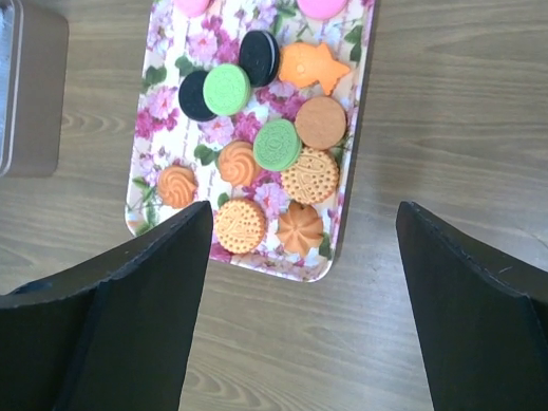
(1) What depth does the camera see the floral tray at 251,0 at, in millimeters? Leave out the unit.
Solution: 370
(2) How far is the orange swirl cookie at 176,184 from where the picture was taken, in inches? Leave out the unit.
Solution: 15.0
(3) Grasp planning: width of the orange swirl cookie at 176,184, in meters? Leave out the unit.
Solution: 0.036
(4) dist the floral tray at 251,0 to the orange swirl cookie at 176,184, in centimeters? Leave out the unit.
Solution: 18.0
